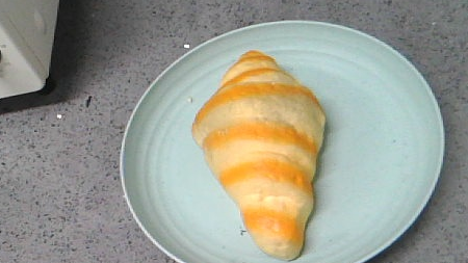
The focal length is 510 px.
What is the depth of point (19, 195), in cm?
38.8
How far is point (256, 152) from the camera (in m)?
0.301
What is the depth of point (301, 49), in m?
0.373
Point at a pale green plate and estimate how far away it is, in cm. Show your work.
Location: (382, 153)
Edges: (122, 153), (442, 153)
Apparent size = 442 − 122 = 320 px
Real size ≈ 19.5 cm
Depth = focal length × real size / apparent size = 510 × 19.5 / 320 = 31.1 cm
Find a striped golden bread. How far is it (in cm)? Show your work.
Location: (257, 131)
Edges: (222, 183), (324, 123)
Apparent size = √((324 − 222)² + (183 − 123)²) = 118 px
Real size ≈ 7.4 cm
Depth = focal length × real size / apparent size = 510 × 7.4 / 118 = 32.0 cm
